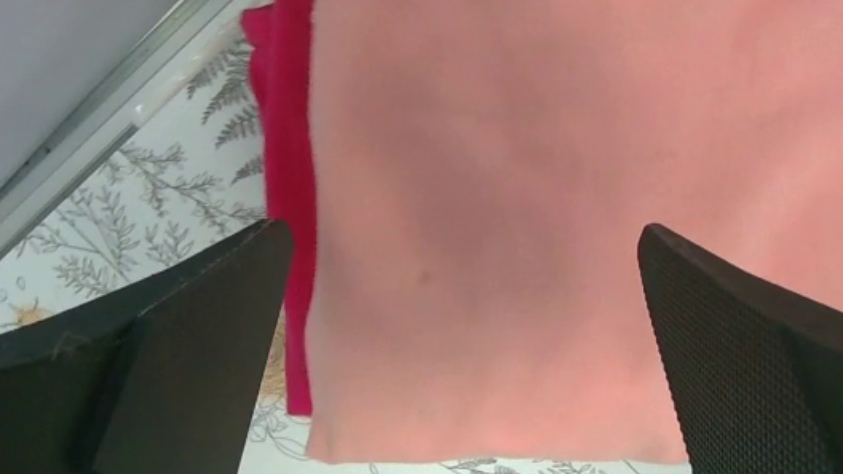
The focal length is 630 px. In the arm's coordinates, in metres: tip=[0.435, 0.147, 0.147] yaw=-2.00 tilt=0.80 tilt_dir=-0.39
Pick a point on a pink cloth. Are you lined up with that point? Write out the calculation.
Pink cloth: pixel (613, 8)
Going straight down, the gripper lands at: (467, 207)
Offset right in the image ≈ 0.044 m
Offset up in the image ≈ 0.062 m
Image right, in the arm's axes = (cos(yaw), sin(yaw)) = (cos(-2.00), sin(-2.00)) = (-0.416, -0.909)
Image up, in the arm's axes = (-sin(yaw), cos(yaw)) = (0.909, -0.416)
Move = offset right × image right + offset up × image up = 0.044 × (-0.416, -0.909) + 0.062 × (0.909, -0.416) = (0.038, -0.066) m
Goal = tip + move = (0.435, 0.147) + (0.038, -0.066) = (0.473, 0.081) m
Distance to move = √(0.038² + (-0.066)²) = 0.076 m
Lined up (within 0.02 m)? 0.076 ≥ 0.02, so no
